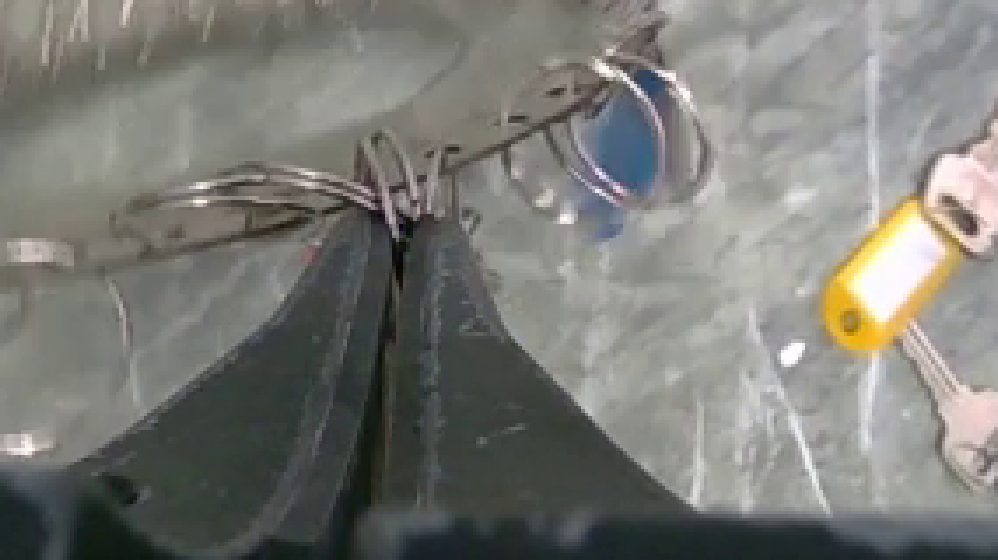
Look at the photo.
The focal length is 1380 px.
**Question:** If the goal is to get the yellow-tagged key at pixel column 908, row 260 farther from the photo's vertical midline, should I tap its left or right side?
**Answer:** Left

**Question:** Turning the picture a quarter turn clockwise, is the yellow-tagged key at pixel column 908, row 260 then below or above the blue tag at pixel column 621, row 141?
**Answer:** Below

